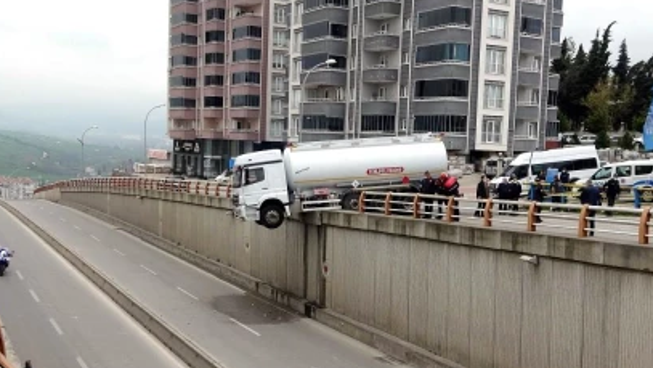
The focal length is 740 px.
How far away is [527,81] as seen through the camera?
5854 centimetres

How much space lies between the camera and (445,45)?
56.0 meters

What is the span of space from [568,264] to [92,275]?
21.5m

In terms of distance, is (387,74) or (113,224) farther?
(387,74)

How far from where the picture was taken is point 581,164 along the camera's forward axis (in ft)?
144

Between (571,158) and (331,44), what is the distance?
29208 mm

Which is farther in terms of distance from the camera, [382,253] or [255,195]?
[255,195]

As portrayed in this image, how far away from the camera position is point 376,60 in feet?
213

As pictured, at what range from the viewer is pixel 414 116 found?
59.0 meters

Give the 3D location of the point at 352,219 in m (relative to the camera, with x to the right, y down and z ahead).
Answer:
(0.84, 1.14, 23.84)

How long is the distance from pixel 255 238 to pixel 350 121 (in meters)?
36.7

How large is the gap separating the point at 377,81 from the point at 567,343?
50.0m

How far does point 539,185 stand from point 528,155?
2234 centimetres

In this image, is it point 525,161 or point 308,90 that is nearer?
point 525,161

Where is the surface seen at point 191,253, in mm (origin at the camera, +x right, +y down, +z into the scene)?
(-6932, 3562, 38201)

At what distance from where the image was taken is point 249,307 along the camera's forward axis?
27286 millimetres

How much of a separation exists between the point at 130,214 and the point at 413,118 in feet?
76.2

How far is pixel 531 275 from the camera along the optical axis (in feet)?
51.2

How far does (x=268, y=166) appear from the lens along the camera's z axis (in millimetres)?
26867

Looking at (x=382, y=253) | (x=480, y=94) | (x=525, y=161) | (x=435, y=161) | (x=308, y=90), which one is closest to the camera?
(x=382, y=253)

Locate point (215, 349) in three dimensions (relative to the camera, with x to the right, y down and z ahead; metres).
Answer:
(-3.05, 4.56, 20.35)

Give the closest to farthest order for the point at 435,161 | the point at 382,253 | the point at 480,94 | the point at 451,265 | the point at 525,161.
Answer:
the point at 451,265, the point at 382,253, the point at 435,161, the point at 525,161, the point at 480,94

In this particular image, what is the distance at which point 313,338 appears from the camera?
2265cm
